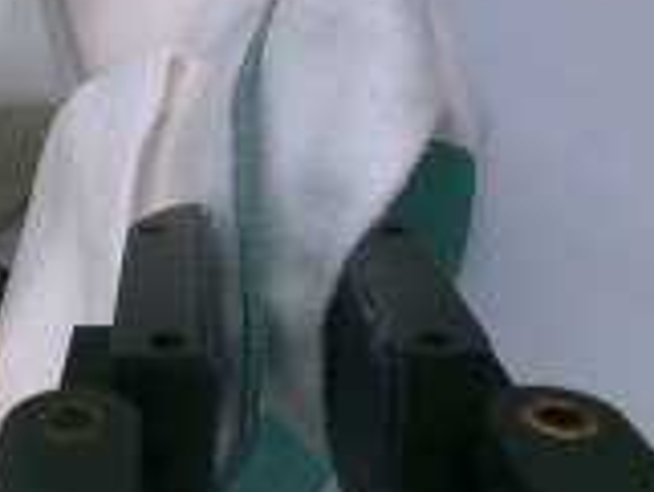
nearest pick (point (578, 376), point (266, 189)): point (266, 189)
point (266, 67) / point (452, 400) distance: 53 mm
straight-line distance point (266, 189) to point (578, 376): 172 mm
